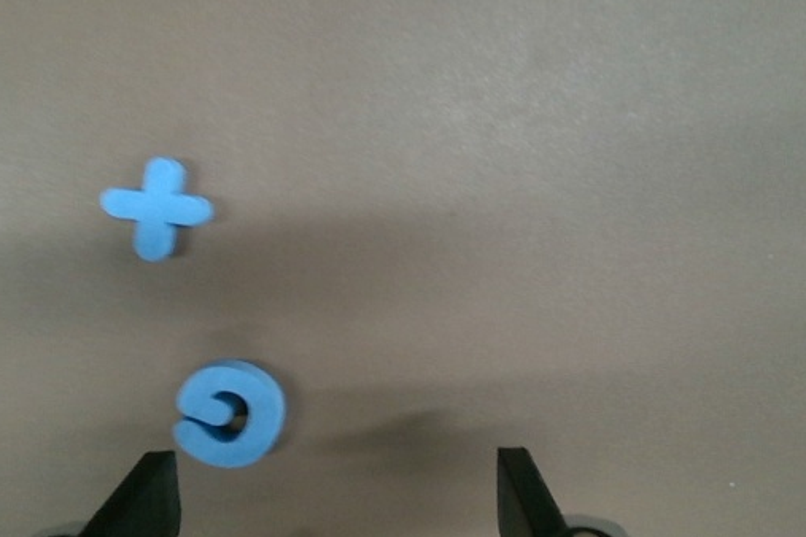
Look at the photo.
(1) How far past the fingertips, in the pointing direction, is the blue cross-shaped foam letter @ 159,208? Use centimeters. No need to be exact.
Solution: It's 2 cm.
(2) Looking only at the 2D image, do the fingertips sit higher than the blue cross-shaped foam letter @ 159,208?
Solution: No.
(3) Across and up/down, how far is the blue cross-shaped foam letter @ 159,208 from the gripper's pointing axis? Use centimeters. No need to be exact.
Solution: Go 5 cm left and 7 cm up.
